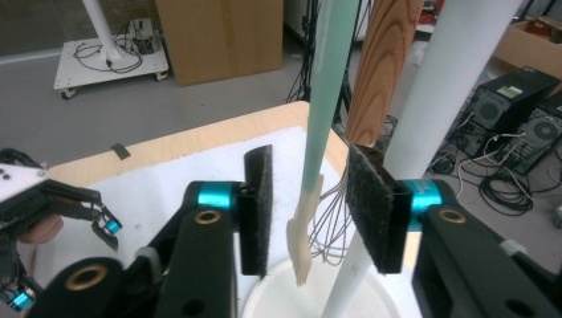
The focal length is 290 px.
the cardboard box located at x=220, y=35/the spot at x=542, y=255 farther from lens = the cardboard box located at x=220, y=35
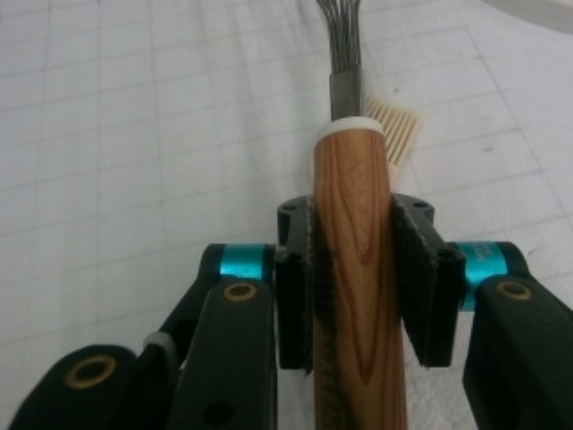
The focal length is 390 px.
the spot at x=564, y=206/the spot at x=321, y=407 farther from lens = the spot at x=564, y=206
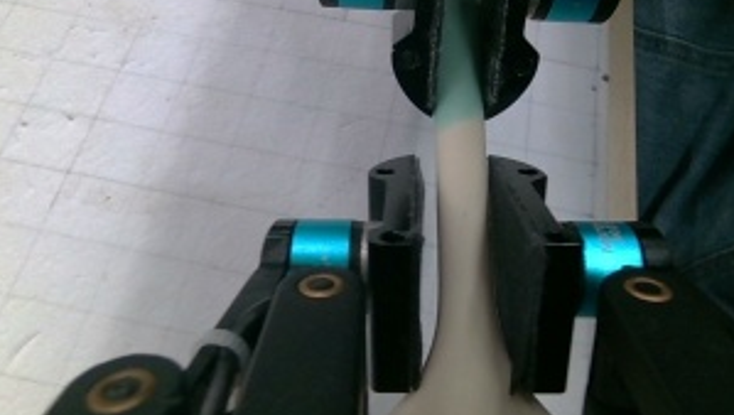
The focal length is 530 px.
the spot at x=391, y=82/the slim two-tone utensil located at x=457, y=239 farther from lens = the spot at x=391, y=82
